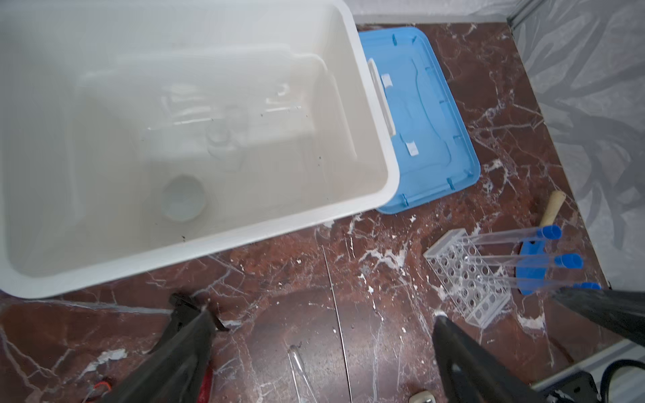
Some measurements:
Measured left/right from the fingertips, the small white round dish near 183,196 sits 19.3 cm to the left.
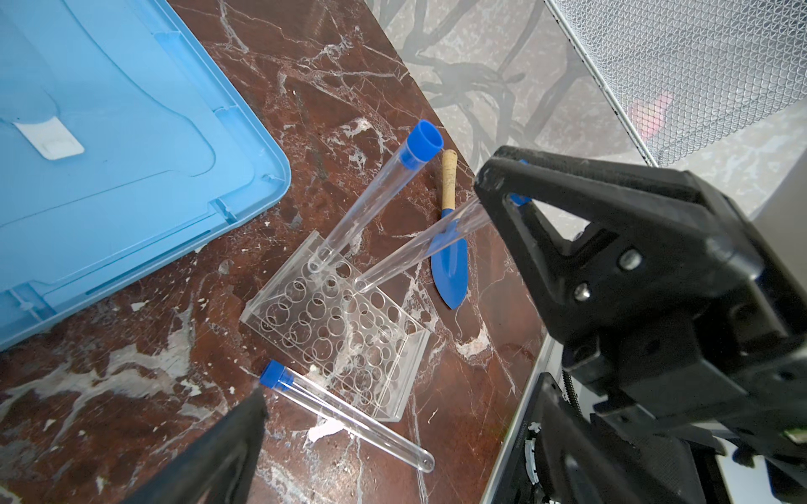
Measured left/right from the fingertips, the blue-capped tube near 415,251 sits 1.1 cm to the right.
